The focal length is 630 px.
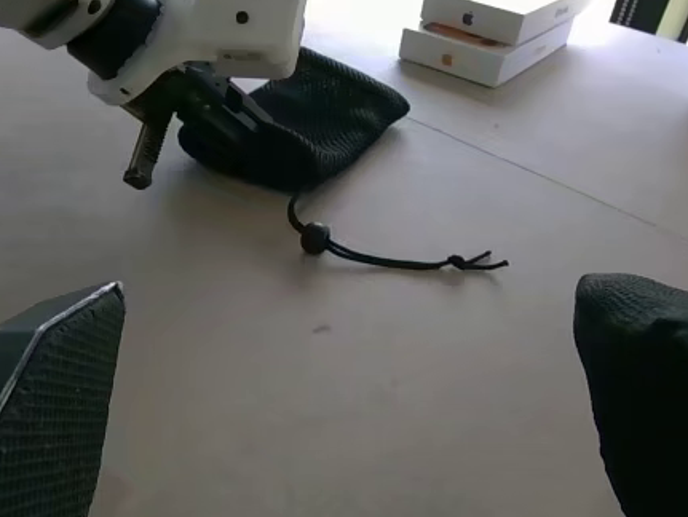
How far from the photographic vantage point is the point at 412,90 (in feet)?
1.61

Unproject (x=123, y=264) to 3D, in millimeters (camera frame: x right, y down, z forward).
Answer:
(-103, 3, 291)

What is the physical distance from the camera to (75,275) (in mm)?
280

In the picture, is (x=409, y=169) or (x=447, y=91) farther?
(x=447, y=91)

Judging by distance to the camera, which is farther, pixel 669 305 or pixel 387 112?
pixel 387 112

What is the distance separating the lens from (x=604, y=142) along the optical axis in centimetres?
45.2

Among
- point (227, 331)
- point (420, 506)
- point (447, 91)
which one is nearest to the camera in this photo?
point (420, 506)

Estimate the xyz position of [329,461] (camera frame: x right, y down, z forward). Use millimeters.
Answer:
(-5, 71, 219)

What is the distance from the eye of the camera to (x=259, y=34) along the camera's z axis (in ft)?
0.93

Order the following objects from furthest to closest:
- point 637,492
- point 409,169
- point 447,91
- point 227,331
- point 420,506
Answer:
point 447,91 → point 409,169 → point 227,331 → point 420,506 → point 637,492

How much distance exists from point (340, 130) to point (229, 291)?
14.9 cm

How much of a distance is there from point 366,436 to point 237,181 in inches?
7.16

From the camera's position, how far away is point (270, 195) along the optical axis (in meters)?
0.35

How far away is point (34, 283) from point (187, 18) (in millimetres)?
138

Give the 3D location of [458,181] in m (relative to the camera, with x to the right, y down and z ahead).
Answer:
(0.068, -0.046, 0.387)

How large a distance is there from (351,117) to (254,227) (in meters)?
0.12

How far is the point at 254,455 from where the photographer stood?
217 mm

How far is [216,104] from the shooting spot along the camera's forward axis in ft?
1.04

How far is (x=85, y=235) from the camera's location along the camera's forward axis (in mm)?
304

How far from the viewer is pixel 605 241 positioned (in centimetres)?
35.1

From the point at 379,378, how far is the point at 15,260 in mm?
174

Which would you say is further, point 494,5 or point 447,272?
point 494,5
